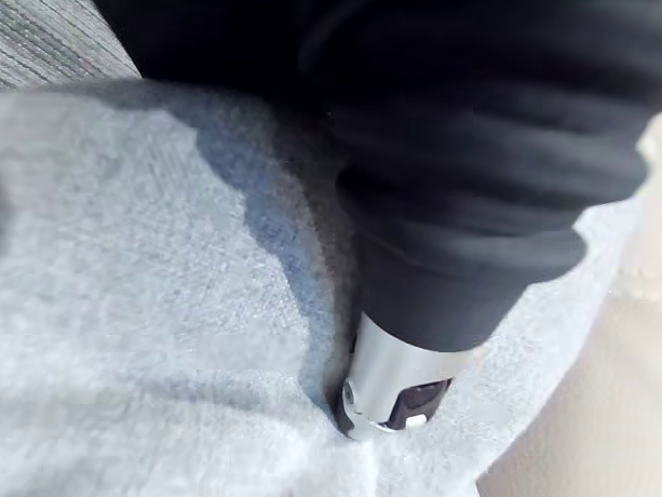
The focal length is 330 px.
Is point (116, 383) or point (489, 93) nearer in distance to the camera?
point (489, 93)

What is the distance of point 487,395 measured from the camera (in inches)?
3.77

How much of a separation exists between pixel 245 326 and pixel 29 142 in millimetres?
64

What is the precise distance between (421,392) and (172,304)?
0.064 metres

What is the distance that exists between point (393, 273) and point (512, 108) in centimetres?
3.4

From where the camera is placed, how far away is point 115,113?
0.083 meters

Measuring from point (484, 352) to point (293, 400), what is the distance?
6.1 centimetres

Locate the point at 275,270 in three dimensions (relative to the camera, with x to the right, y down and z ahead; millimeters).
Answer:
(-13, 5, 77)

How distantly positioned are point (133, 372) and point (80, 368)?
0.035 feet

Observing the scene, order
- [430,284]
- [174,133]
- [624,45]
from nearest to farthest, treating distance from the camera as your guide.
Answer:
[624,45]
[430,284]
[174,133]

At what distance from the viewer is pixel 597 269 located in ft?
0.320

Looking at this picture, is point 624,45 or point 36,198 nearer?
point 624,45

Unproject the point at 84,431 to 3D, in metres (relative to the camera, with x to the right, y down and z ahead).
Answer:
(-0.054, 0.040, 0.072)

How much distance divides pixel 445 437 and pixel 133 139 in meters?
0.119

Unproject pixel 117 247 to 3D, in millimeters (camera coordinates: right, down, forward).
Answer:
(-51, 0, 80)

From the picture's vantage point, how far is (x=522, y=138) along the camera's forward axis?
0.054m

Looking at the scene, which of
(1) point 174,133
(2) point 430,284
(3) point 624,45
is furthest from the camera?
(1) point 174,133

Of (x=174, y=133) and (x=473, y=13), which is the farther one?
(x=174, y=133)

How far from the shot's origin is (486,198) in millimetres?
53

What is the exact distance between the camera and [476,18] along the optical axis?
4.3cm

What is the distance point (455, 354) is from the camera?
69 mm

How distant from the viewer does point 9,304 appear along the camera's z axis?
0.232 ft

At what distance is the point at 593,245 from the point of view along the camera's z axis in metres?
0.096
